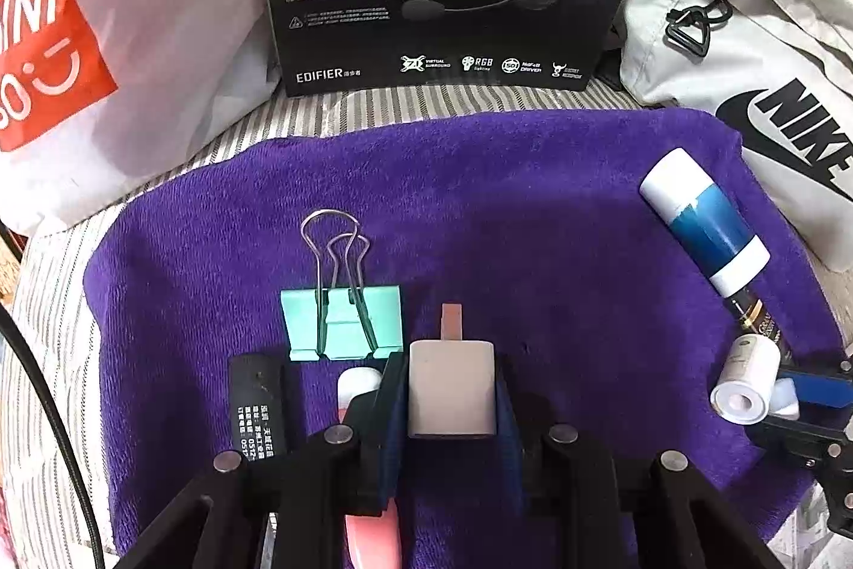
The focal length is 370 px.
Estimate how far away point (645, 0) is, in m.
0.177
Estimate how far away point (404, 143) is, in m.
0.142
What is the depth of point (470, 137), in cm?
14.8
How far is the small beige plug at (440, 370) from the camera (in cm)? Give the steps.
Real span: about 2.6 cm
Edge pixels: (409, 370), (494, 371)
Span in the image = sqrt((494 - 409)^2 + (371 - 370)^2) = 85 px
Depth = focal length * real span / span in the image = 370 * 2.6 / 85 = 11.3 cm
